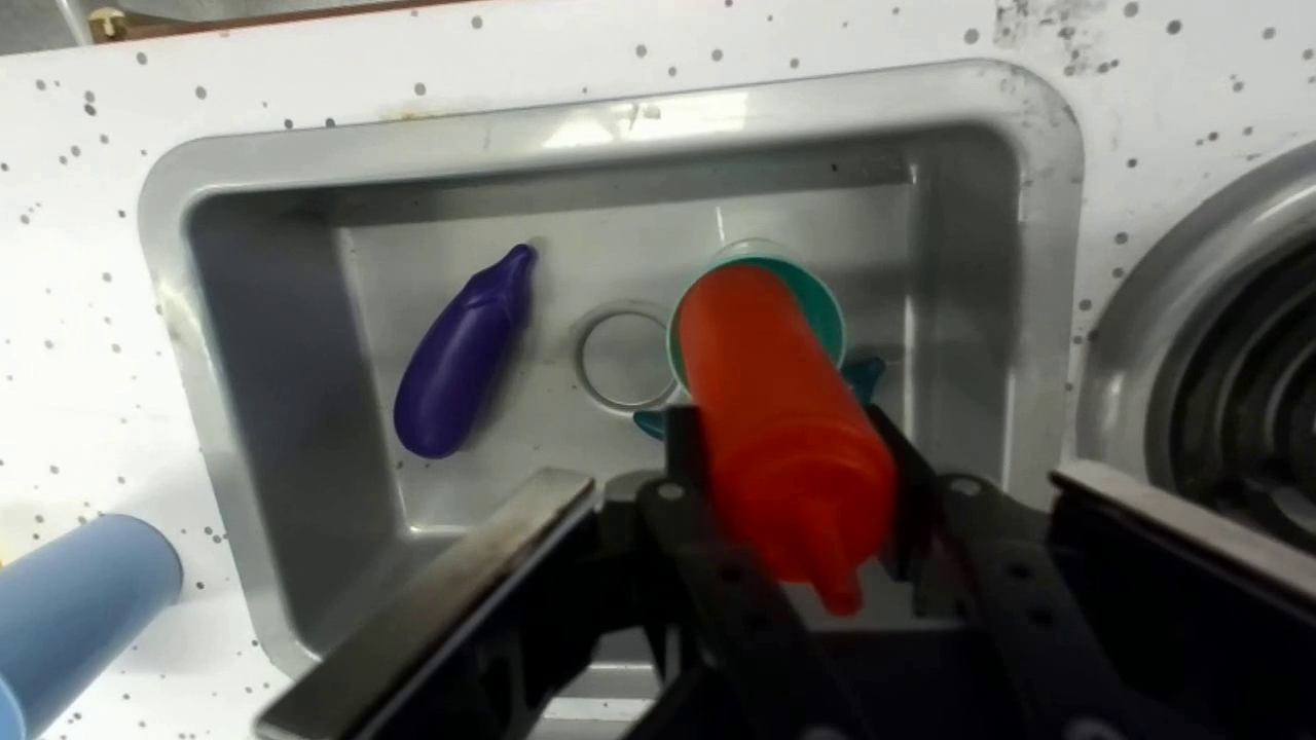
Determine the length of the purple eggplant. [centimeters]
In real life, the purple eggplant is about 8.8 cm long.

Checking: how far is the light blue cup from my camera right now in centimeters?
The camera sees the light blue cup at a depth of 22.3 cm.

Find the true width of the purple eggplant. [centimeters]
The purple eggplant has a width of 3.0 cm.

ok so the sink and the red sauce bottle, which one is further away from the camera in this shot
As for the sink and the red sauce bottle, the farther away is the sink.

